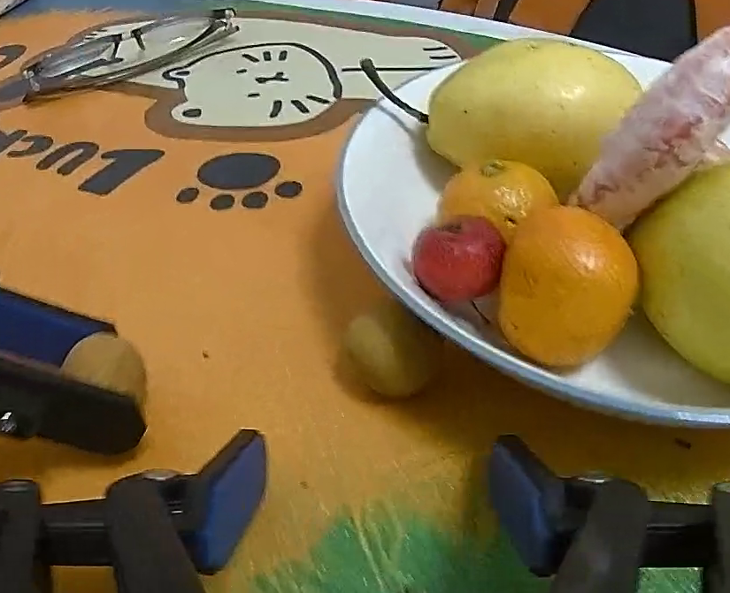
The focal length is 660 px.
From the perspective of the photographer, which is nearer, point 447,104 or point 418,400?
point 418,400

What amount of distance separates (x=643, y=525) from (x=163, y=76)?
0.370 m

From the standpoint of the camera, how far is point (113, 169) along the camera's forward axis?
0.294 metres

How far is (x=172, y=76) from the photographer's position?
1.216 ft

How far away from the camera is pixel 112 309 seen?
0.221 metres

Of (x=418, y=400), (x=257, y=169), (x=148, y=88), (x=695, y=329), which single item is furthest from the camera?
(x=148, y=88)

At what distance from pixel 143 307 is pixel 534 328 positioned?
133 mm

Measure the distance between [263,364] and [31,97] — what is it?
282 mm

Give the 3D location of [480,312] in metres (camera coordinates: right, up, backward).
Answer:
(0.033, -0.005, -0.187)

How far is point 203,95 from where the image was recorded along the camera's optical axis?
347 mm

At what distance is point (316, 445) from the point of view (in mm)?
178

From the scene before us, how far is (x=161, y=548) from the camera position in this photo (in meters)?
0.076

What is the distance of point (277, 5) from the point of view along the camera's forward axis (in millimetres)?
465

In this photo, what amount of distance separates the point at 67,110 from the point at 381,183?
23.6 centimetres

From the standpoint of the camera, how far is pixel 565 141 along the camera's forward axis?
0.204 metres

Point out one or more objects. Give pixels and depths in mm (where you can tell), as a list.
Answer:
- white bowl [713,406]
- small red fruit [460,256]: 174 mm

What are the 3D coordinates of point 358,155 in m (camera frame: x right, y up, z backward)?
(-0.002, 0.047, -0.217)

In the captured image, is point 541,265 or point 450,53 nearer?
point 541,265
